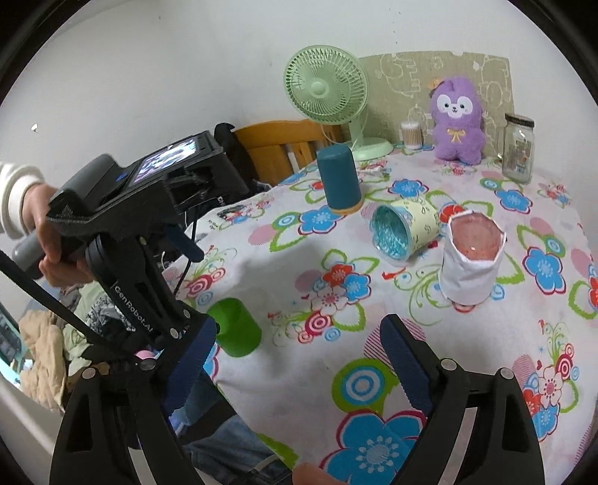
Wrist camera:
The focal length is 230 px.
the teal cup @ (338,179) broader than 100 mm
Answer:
no
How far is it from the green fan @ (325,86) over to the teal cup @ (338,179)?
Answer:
approximately 270 mm
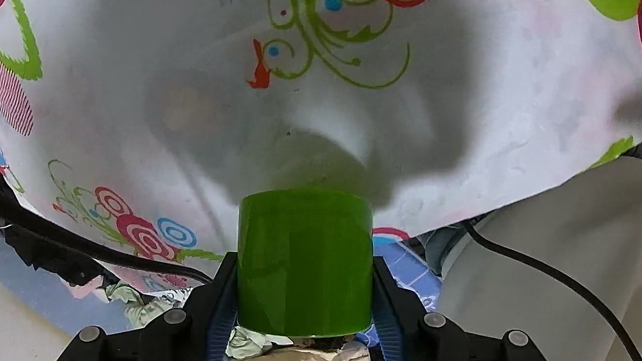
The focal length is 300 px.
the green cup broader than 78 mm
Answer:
no
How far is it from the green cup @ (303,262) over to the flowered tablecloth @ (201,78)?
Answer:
approximately 70 mm
